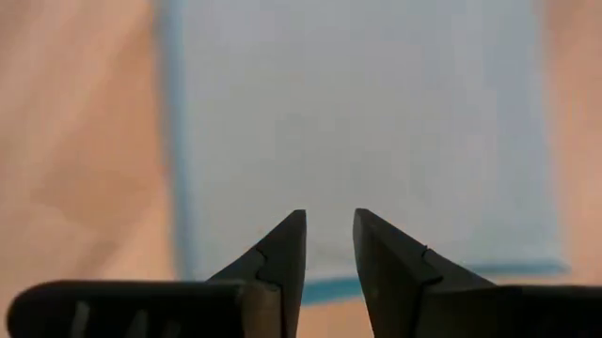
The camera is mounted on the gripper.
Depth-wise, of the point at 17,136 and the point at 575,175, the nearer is the point at 17,136.
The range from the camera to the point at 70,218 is 0.149 m.
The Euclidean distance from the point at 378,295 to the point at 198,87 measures 0.128 m.
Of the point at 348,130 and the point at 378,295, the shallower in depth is the point at 378,295.
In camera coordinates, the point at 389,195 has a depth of 0.165 m.
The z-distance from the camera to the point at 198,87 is 0.154 m.
